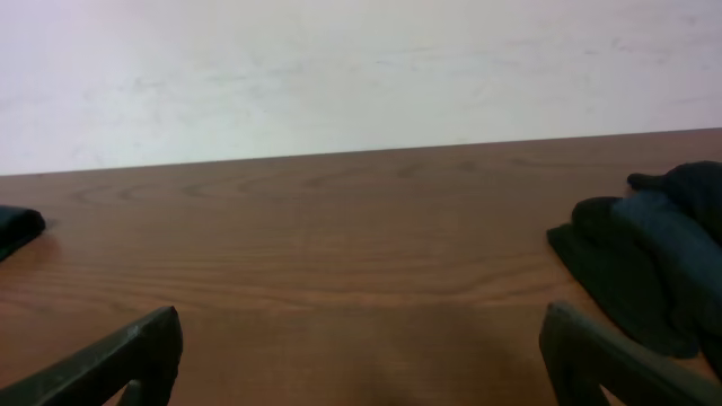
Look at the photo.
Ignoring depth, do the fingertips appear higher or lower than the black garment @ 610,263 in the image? lower
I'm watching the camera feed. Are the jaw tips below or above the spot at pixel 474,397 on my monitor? above
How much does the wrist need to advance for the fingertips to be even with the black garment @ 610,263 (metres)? 0.194
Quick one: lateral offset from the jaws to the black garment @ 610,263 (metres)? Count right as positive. +0.218
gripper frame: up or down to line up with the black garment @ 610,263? down
